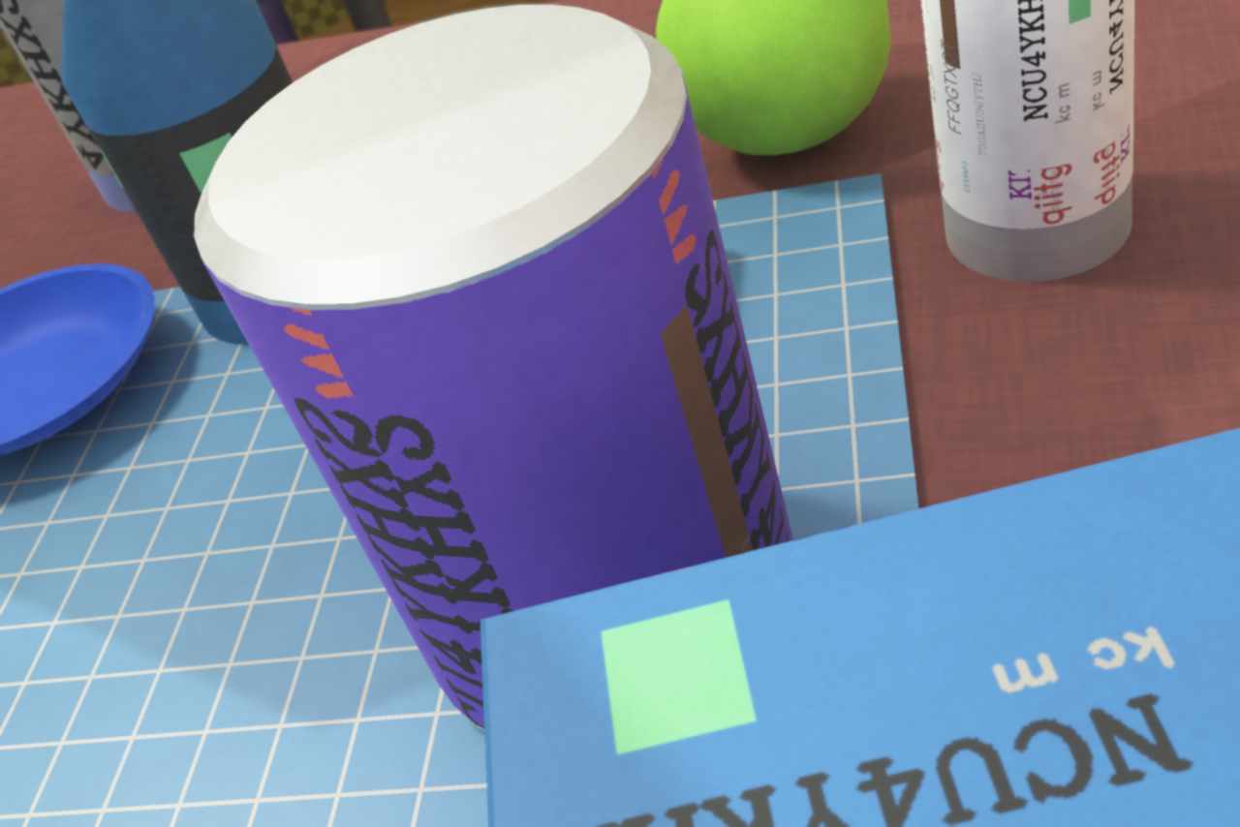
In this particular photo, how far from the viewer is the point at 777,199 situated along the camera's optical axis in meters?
0.351

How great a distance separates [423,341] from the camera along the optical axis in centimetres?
17.1

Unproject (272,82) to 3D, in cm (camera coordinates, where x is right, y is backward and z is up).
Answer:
(-8.6, -33.0, 8.2)

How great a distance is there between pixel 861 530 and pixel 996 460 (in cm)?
14.2

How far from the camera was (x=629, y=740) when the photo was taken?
0.406 ft

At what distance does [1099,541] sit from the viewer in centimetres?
12.7

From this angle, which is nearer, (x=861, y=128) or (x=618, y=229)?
(x=618, y=229)

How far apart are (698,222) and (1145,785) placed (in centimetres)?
10.4

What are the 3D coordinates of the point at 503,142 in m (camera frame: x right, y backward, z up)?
(-0.016, -0.180, 0.037)

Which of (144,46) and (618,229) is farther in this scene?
(144,46)

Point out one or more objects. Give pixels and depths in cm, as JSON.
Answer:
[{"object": "can", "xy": [499, 316], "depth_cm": 17.0}]

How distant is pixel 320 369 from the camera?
17.9 cm

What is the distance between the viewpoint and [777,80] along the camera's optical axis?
330 millimetres

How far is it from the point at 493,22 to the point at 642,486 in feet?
0.252

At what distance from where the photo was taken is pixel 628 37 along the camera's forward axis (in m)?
0.194

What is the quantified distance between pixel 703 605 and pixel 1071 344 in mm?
181

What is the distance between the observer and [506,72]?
0.195 m

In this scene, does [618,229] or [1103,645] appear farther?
[618,229]
